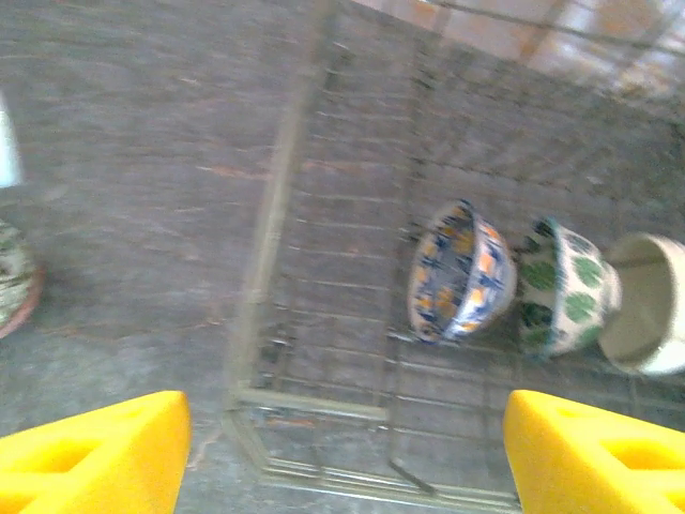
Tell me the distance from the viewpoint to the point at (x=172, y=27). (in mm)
513 mm

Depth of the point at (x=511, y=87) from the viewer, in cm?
53.7 cm

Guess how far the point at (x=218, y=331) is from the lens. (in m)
0.391 m

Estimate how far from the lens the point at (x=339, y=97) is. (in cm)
50.1 cm

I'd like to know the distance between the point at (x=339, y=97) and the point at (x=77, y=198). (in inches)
12.1 in

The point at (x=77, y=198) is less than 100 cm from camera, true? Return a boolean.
true

